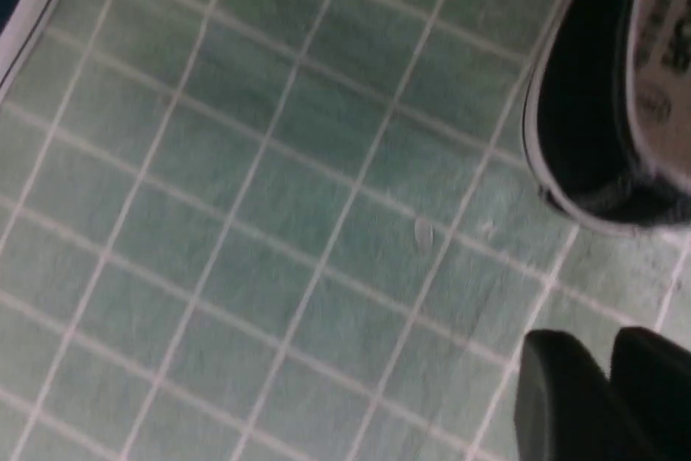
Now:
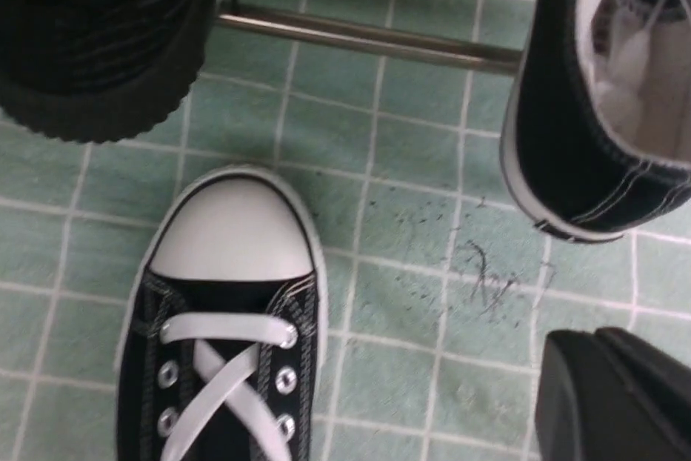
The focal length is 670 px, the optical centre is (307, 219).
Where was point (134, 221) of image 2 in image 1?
[359, 82]
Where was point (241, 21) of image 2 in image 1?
out of view
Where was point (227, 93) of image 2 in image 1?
out of view
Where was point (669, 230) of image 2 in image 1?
out of view
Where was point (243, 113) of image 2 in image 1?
out of view
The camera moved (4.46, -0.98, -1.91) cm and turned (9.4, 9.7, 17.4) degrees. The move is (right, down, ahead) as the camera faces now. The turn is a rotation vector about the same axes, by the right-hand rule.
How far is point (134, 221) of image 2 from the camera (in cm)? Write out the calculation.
In image 1: (359, 82)
Lens distortion: small
Corrected for the turn = (359, 82) rotated by (-9.4, -9.7, -17.4) degrees = (221, 200)
Shift in x = 221 - 134 = 87 px
Pixels from centre = 221 - 307 = -86 px
Depth = (focal length * move right - pixels from centre * move ahead) / shift = (670 * 4.46 - (-86) * (-1.91)) / 87 = (2988.2 - 164.26) / 87 = 2823.94 / 87 = 32.5 cm
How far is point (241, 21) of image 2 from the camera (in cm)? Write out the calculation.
In image 1: out of view, so can't triangulate
Depth ≈ 29.2 cm
